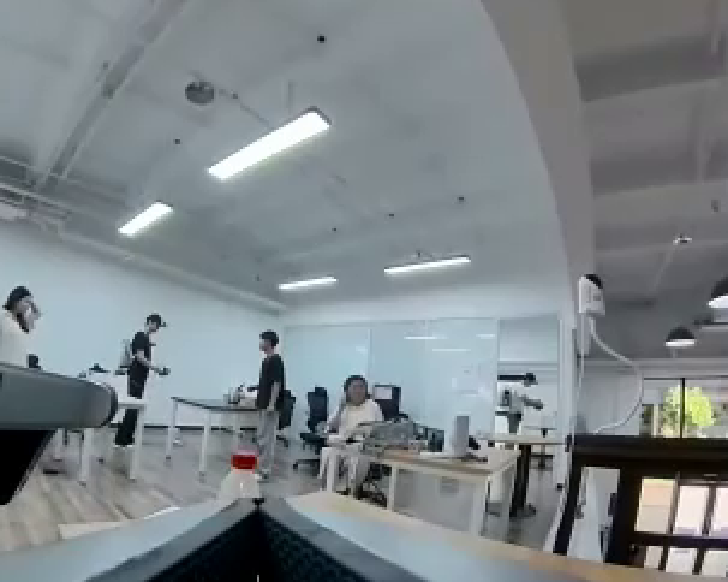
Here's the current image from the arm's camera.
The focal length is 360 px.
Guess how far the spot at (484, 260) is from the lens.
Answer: About 585.1 centimetres.
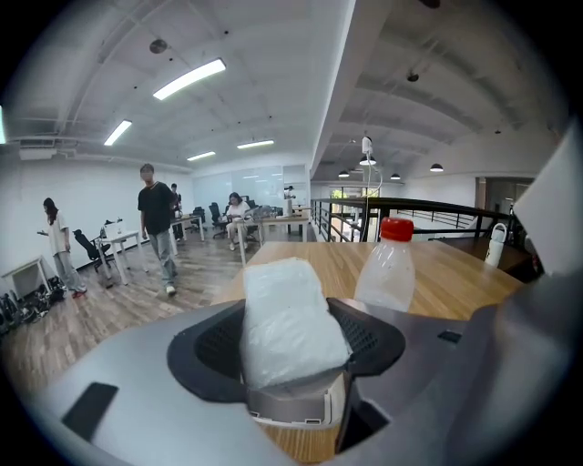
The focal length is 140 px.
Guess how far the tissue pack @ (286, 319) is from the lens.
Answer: About 7.8 centimetres.
